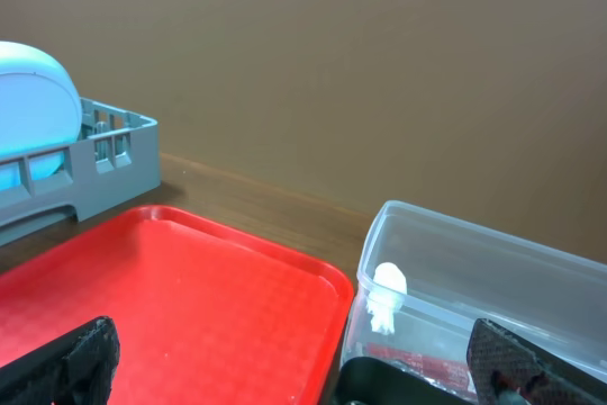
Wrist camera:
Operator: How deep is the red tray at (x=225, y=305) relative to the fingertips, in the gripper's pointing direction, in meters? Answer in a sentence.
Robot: Projected onto the approach axis, the distance from the fingertips to the red tray comes to 0.215m.
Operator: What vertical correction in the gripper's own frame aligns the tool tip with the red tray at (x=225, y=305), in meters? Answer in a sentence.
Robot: The up/down offset of the red tray at (x=225, y=305) from the tool axis, in gripper coordinates, is 0.174m down.
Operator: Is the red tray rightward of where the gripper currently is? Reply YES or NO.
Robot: NO
